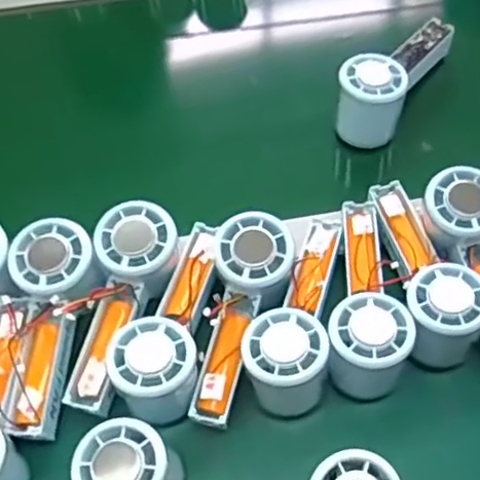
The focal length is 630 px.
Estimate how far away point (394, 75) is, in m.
0.541
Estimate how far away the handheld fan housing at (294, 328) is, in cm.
45.8
